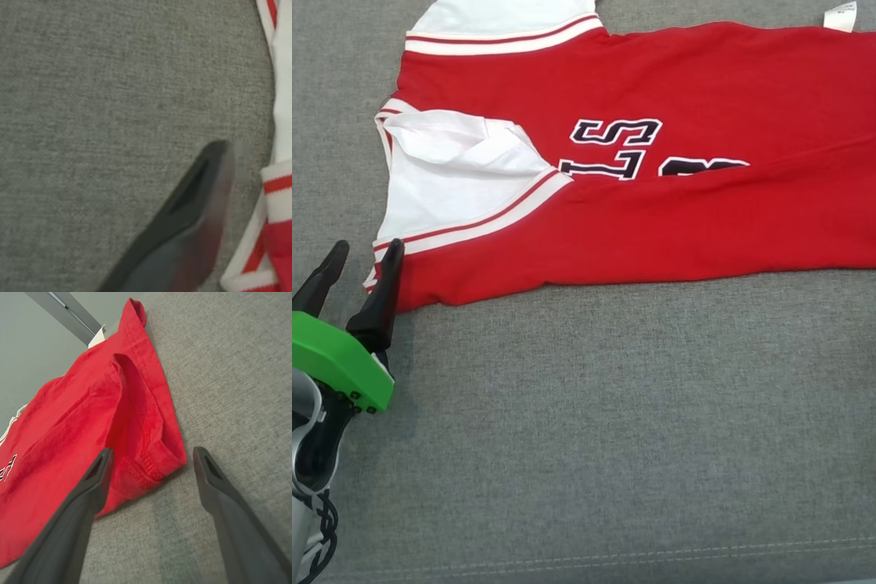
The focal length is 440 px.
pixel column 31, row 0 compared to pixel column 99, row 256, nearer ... Pixel column 99, row 256.
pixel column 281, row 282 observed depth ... 107mm.
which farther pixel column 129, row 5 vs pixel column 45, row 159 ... Pixel column 129, row 5.
